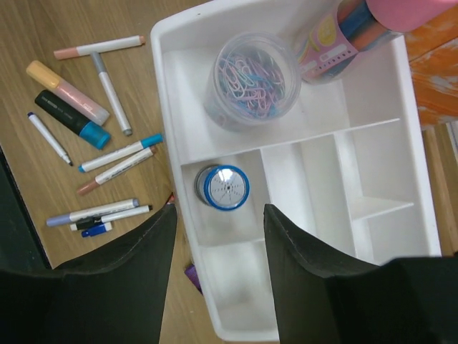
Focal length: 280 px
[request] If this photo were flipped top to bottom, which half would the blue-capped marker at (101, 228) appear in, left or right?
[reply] Left
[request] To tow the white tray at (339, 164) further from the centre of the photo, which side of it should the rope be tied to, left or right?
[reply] Right
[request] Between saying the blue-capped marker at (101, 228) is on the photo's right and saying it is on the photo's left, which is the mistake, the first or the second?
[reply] The first
